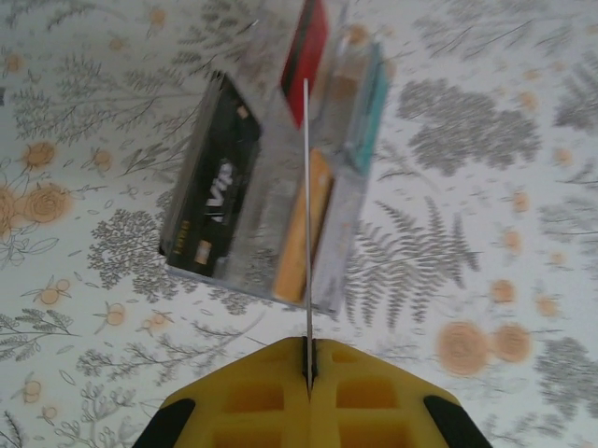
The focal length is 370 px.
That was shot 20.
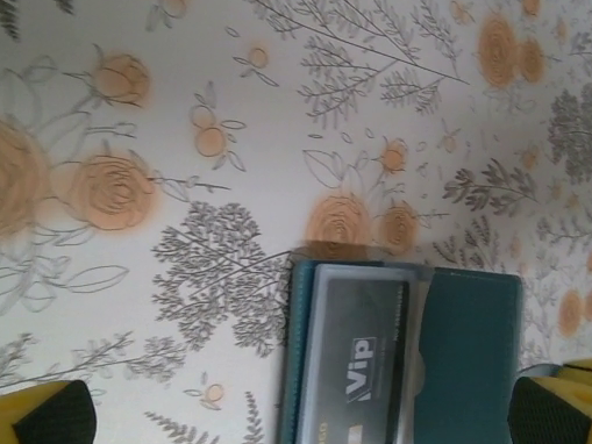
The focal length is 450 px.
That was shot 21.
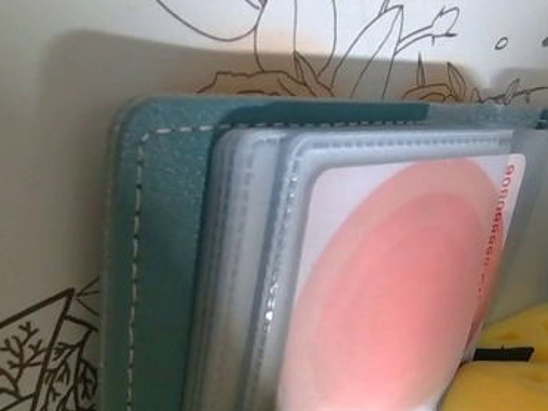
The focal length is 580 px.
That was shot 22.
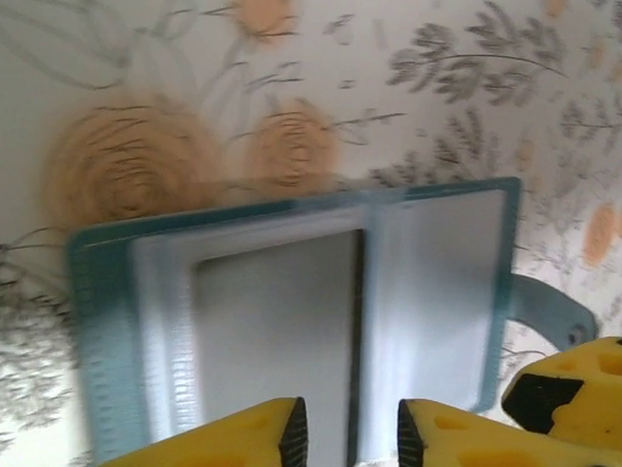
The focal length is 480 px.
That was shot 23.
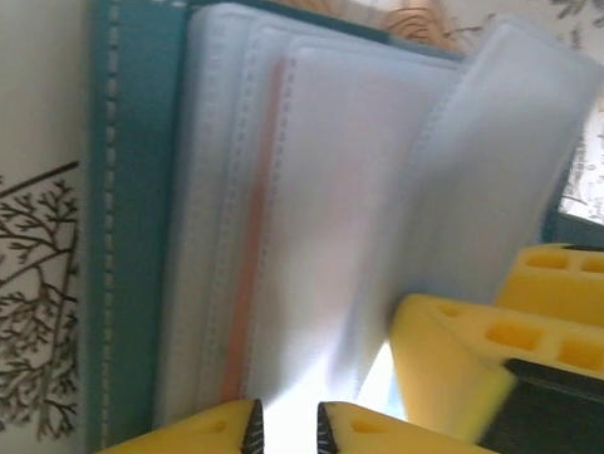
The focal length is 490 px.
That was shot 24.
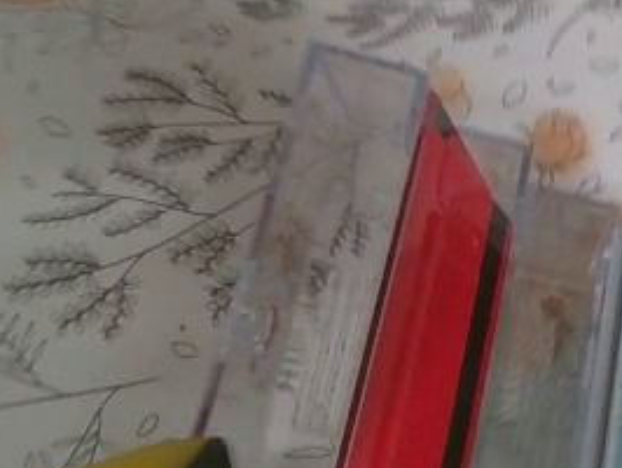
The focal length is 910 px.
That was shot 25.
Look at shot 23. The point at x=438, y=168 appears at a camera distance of 17.1 centimetres.
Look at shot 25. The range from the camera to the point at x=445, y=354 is 18.1 centimetres.
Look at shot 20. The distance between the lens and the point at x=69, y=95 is 28.4 centimetres.
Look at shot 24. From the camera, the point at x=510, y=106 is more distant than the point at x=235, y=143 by 5.7 centimetres.
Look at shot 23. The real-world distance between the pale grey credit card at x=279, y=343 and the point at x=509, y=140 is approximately 13.0 centimetres.
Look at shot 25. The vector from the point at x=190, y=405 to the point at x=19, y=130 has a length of 9.5 centimetres.
